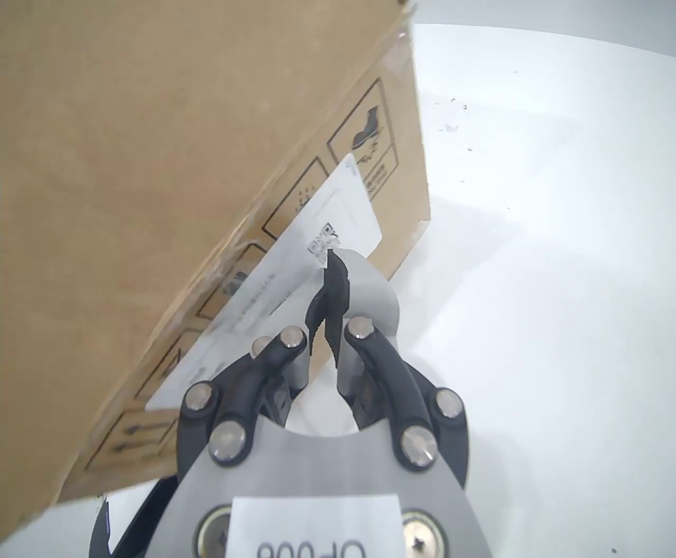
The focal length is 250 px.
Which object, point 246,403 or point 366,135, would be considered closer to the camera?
point 246,403

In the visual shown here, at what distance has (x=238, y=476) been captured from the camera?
2.03 inches

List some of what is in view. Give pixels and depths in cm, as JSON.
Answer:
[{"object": "white label", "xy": [338, 212], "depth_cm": 12.7}]

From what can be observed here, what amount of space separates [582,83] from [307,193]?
342mm

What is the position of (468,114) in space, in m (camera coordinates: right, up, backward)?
(0.155, 0.172, -0.270)

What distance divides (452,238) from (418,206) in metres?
0.058

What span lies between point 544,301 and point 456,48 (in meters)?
0.343

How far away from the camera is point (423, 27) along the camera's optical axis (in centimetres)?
35.3

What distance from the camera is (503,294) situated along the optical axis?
198 mm

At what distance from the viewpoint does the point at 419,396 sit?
67 millimetres

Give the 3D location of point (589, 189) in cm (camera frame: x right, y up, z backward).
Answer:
(22.3, 6.8, -19.8)

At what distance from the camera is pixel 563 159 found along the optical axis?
0.704ft

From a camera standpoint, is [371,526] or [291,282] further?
[291,282]

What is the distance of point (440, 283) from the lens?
0.220 m

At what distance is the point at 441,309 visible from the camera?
0.212 m

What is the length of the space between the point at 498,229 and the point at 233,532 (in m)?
0.255

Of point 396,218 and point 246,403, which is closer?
point 246,403

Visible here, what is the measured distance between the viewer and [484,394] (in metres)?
0.180
